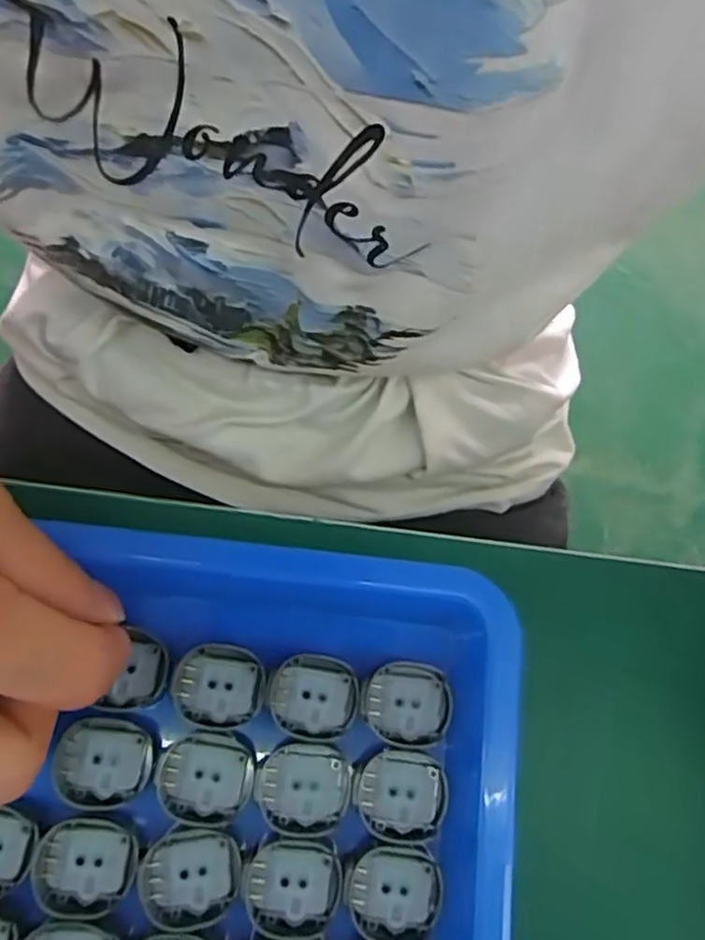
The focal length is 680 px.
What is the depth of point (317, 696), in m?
0.213
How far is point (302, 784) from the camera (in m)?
0.205
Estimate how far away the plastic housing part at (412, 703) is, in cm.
21.8
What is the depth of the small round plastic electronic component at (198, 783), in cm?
20.7
